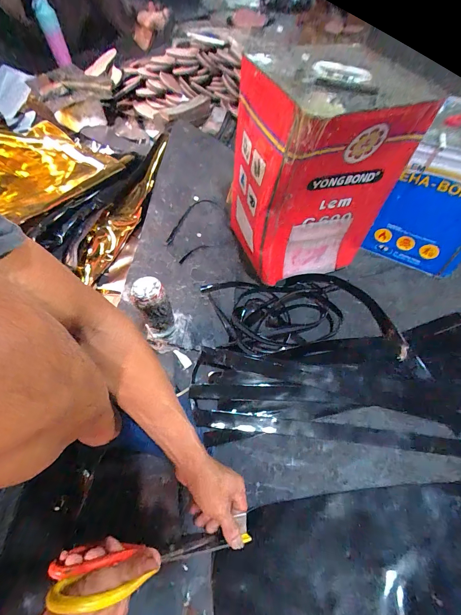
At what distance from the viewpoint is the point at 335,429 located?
0.50 m

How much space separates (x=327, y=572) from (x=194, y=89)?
140.6 cm

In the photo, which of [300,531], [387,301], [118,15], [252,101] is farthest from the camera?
[118,15]

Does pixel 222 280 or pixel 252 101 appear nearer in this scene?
pixel 252 101

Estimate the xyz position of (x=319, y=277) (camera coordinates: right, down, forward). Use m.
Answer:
(0.195, -0.067, 0.631)

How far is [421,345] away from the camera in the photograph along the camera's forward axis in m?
0.55

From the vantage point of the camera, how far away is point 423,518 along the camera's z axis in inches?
16.92

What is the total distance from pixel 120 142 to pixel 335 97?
0.82 metres

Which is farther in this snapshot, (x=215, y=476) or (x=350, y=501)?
(x=350, y=501)

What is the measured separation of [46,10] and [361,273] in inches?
84.39

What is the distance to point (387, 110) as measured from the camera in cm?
37.5

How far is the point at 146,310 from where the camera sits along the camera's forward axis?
1.505 feet

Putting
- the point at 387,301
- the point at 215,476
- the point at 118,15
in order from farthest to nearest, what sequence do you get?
the point at 118,15
the point at 387,301
the point at 215,476

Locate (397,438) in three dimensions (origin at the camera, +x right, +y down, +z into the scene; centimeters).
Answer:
(28.2, 22.1, 48.4)

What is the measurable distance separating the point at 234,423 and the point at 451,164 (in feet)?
1.88

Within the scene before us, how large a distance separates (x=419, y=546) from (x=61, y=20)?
2.54 metres

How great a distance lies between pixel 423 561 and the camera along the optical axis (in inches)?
15.98

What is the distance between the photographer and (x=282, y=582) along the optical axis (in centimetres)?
41.1

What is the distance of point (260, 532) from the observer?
1.431 feet

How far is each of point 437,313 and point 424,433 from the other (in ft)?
0.82

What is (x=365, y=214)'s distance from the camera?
0.57 meters

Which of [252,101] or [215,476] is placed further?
[252,101]

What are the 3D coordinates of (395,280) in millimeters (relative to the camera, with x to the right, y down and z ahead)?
(370, -60, 642)
